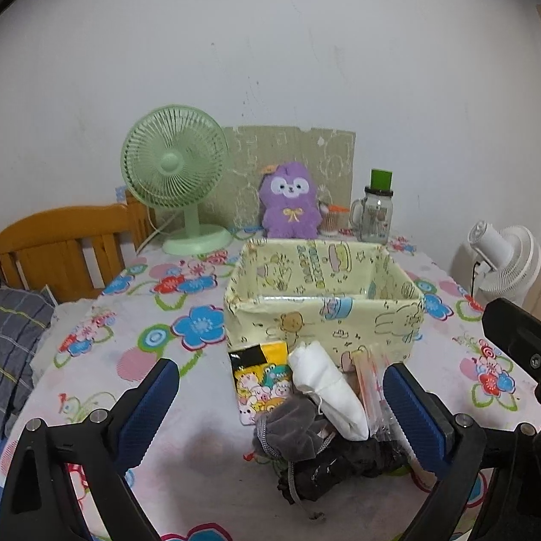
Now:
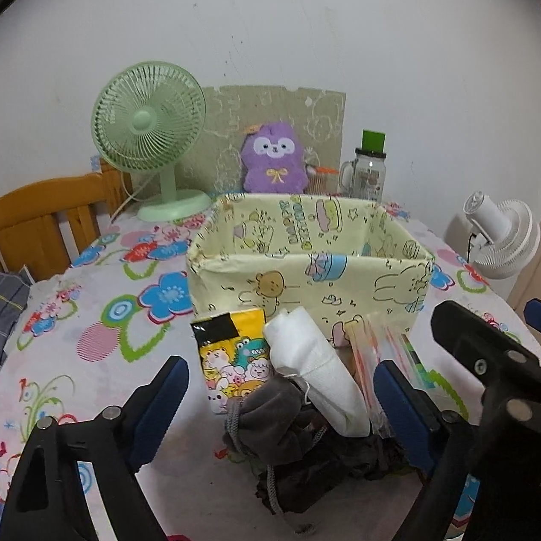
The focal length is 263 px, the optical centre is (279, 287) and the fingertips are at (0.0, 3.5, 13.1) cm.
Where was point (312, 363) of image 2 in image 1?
[324, 382]
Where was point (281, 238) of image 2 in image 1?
[298, 277]
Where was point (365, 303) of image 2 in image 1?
[368, 336]
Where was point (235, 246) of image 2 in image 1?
[258, 284]
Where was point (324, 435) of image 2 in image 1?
[333, 440]
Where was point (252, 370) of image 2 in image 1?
[276, 389]
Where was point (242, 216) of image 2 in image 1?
[264, 259]
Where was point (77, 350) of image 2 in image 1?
[117, 371]
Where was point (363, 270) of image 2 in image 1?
[366, 310]
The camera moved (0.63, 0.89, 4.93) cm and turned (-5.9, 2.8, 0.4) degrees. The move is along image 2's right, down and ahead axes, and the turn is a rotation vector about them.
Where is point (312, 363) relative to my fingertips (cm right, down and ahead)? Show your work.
In image 1: (324, 382)
Lens distortion: too large to triangulate
Depth ≈ 13.5 cm
Right of the camera = (x − centre x) × depth ÷ focal length = (312 − 279) × 13.5 ÷ 263 = 1.7 cm
Down from the camera = (y − centre y) × depth ÷ focal length = (363 − 287) × 13.5 ÷ 263 = 3.9 cm
From the fingertips = (right, down, depth) − fingertips = (1.7, 3.9, 13.5) − (0.0, 3.5, 13.1) = (1.7, 0.4, 0.4) cm
Would closing now pinch that exact spot? yes
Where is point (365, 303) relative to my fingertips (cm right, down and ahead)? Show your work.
In image 1: (368, 336)
Lens distortion: too large to triangulate
Depth ≈ 20.3 cm
Right of the camera ≈ 6.9 cm
Down from the camera ≈ 1.2 cm
From the fingertips = (right, down, depth) − fingertips = (6.9, 1.2, 20.3) − (0.0, 3.5, 13.1) = (6.9, -2.3, 7.2) cm
Would closing now pinch that exact spot? no
